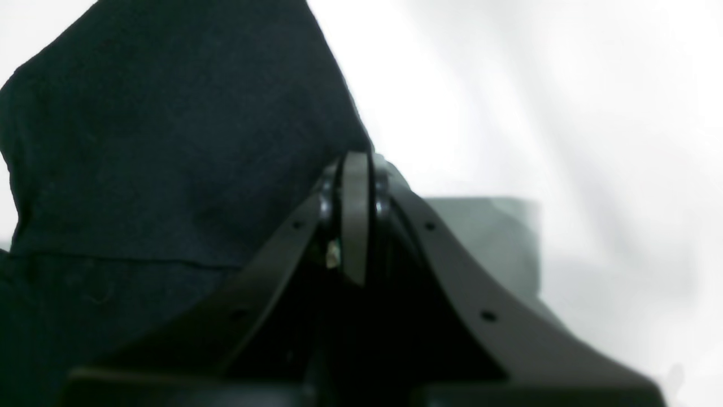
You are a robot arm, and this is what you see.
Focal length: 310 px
I'd like the distance from the camera to pixel (436, 120).
122 mm.

Depth to pixel (465, 50), please.
About 117 mm.

Is pixel (706, 145) or is pixel (197, 55) the farther one from the camera?
The more distant is pixel (197, 55).

How far does pixel (245, 114) lie from the point of view of this shot?
About 133 mm.

Find the depth of pixel (576, 230).
Depth: 113 mm.

From this vantage point, how far off is pixel (379, 128)?
It's 126 mm away.

